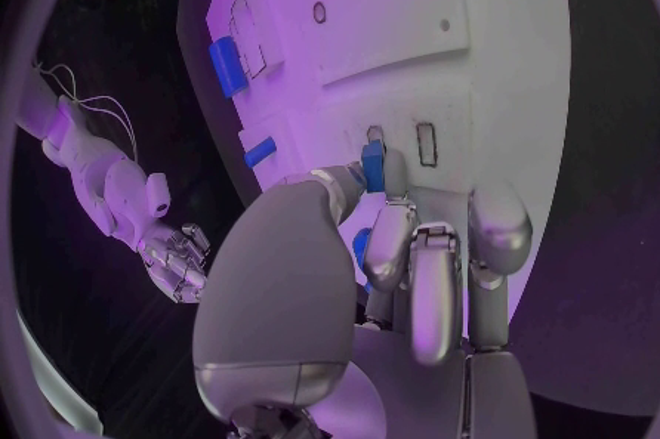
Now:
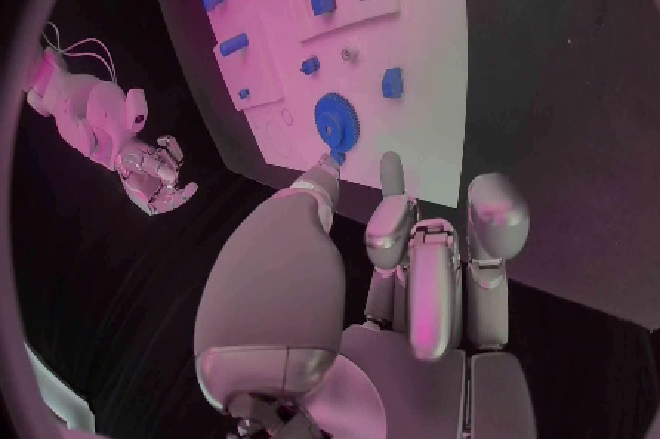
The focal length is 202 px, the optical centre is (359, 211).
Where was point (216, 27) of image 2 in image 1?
[241, 113]
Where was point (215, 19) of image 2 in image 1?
[239, 104]
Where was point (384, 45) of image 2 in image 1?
[444, 212]
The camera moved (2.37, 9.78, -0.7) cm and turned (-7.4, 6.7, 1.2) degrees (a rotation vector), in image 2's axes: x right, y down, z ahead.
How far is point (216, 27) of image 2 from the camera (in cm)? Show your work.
In image 1: (241, 113)
Lens distortion: too large to triangulate
Depth ≈ 24.0 cm
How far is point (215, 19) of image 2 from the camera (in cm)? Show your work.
In image 1: (239, 104)
Lens distortion: too large to triangulate
Depth ≈ 23.1 cm
